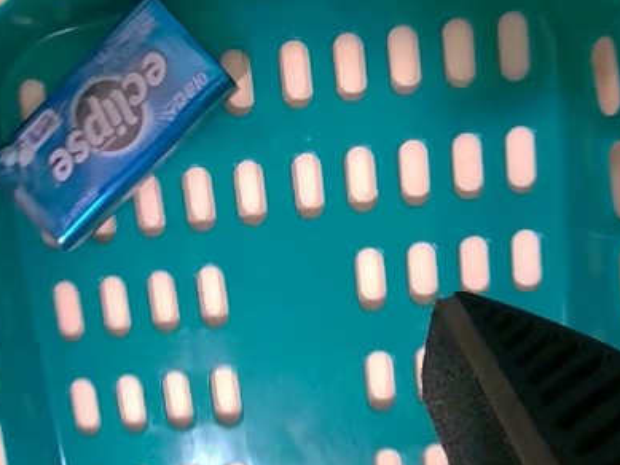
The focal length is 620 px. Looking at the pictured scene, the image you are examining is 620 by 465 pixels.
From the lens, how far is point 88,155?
7.52 inches

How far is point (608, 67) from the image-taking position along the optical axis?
0.196 m

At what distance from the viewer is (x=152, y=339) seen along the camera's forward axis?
0.731ft

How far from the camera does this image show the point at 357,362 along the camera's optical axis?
8.94 inches

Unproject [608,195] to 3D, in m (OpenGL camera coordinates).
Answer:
(0.091, 0.011, -0.201)

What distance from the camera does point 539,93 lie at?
21.9 centimetres

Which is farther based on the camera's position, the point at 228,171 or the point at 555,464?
the point at 228,171

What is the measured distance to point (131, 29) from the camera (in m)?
0.189

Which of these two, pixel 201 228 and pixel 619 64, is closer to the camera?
pixel 619 64

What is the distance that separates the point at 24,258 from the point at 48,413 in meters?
0.059

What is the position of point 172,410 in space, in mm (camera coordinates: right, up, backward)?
(-51, -67, -226)

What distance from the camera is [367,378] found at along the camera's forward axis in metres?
0.228

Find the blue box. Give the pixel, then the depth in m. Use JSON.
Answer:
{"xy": [112, 123], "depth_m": 0.190}

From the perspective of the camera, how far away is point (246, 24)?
0.211 m

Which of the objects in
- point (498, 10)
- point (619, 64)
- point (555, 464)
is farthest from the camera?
point (498, 10)

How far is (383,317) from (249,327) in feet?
0.158

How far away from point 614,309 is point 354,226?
86 millimetres

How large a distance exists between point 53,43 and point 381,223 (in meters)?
0.129
